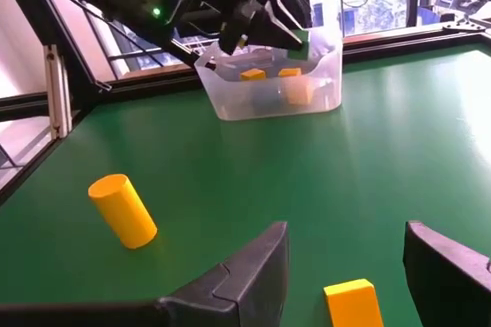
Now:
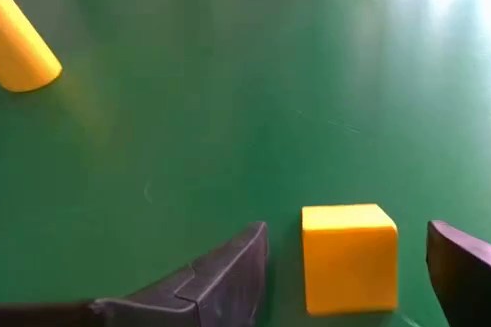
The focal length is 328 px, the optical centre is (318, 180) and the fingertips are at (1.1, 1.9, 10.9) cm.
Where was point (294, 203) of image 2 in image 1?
[318, 285]
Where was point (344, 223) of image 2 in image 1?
[349, 288]
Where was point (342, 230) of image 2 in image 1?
[348, 291]
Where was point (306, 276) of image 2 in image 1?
[333, 321]
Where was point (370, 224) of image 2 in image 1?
[360, 286]
